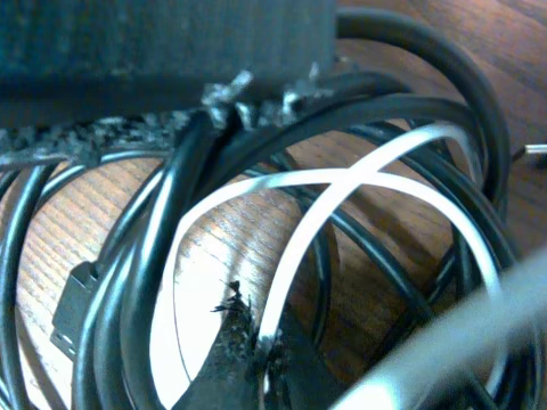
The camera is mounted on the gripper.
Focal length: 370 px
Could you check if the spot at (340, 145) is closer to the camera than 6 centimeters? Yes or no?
no
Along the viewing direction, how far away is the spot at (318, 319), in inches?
around 4.2 inches
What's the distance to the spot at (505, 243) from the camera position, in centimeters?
around 9.1 centimeters
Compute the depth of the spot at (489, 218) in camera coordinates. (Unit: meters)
around 0.089 meters
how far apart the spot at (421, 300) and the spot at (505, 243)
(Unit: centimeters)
around 2.5 centimeters
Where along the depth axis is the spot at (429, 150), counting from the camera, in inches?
around 3.4 inches
